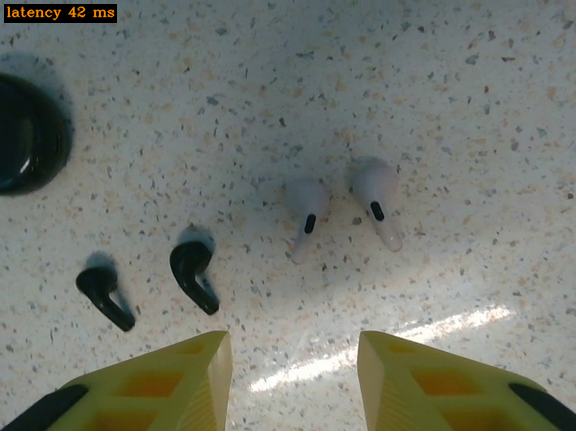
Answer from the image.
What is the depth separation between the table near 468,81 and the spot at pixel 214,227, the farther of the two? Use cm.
2.1

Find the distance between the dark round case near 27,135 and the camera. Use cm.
13.3

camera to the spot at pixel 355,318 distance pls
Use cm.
14.4

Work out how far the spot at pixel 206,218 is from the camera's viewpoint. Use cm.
14.7

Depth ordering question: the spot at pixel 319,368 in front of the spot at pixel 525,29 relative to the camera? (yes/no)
No.

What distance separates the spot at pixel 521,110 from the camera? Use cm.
12.5

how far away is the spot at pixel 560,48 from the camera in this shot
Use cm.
12.0

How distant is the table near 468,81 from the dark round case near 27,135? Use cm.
16.6

